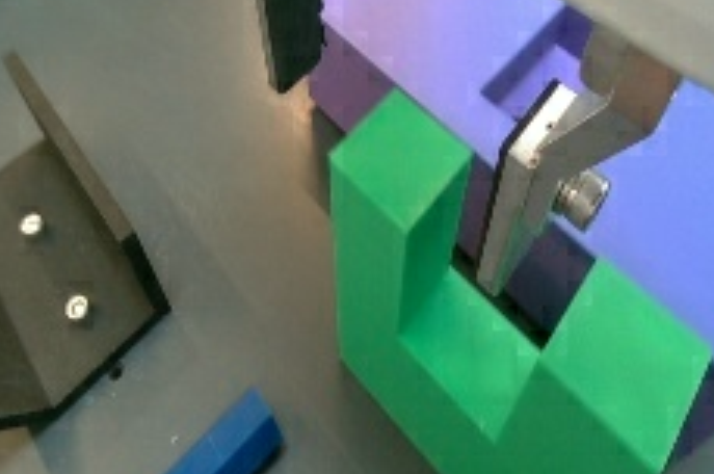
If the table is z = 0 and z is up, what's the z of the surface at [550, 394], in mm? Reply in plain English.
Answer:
Its height is 92 millimeters.
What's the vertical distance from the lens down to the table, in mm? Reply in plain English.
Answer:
The camera is at 203 millimeters.
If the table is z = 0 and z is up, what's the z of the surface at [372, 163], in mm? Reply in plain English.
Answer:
Its height is 99 millimeters.
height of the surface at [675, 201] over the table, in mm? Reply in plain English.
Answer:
Its height is 53 millimeters.
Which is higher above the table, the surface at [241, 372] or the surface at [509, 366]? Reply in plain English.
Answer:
It's the surface at [509, 366].
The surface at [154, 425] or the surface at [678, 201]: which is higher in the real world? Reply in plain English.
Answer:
The surface at [678, 201] is higher.
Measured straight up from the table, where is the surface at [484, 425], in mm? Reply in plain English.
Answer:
Its height is 54 millimeters.
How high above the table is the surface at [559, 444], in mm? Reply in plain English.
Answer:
Its height is 80 millimeters.
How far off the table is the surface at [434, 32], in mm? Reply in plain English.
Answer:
Its height is 53 millimeters.
